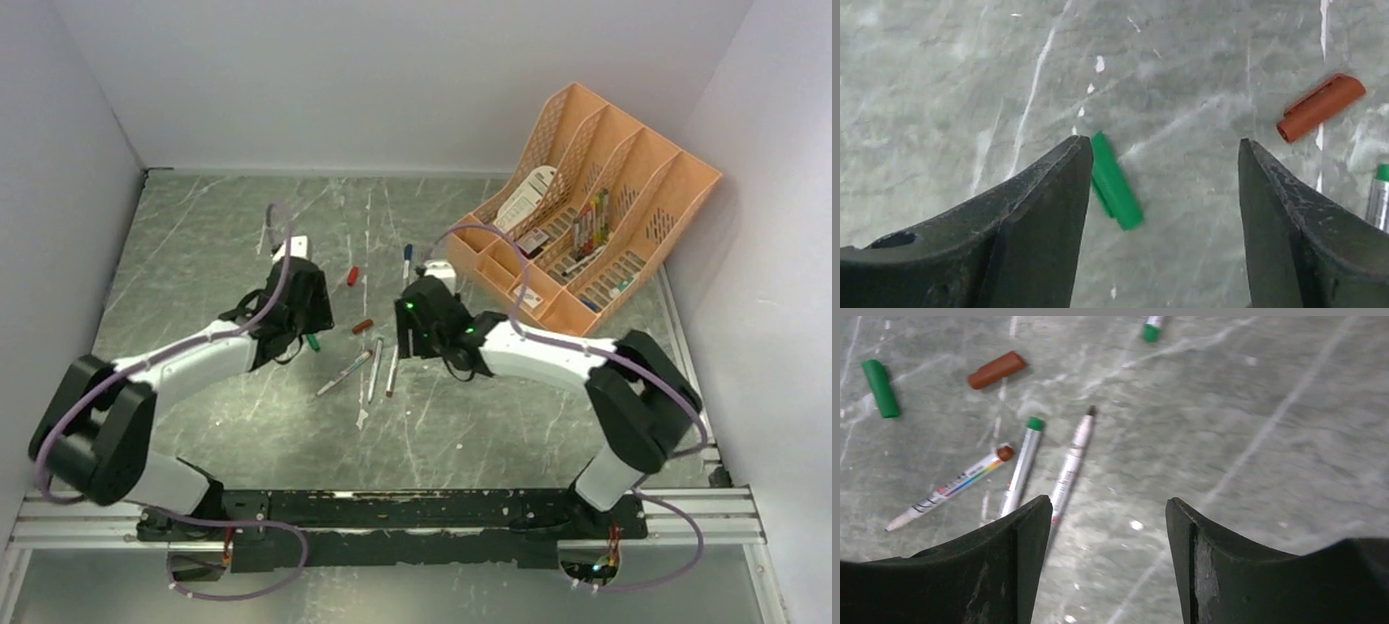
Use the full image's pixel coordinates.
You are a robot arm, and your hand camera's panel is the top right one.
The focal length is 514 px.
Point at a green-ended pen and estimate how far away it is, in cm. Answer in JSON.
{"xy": [1384, 194], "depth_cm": 23.3}
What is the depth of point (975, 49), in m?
0.21
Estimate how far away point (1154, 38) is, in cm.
22.1
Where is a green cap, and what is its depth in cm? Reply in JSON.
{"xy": [1114, 183], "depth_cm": 21.1}
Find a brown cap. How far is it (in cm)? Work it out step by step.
Pixel: (1320, 107)
Edges: (1279, 132), (1357, 79)
Size in the image = √((1357 − 1279)² + (132 − 79)²) = 94 px
Real size ≈ 4.2 cm
Distance from the camera = focal length × real size ÷ size in the image = 514 × 4.2 ÷ 94 = 23.0 cm
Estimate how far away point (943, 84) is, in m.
0.21
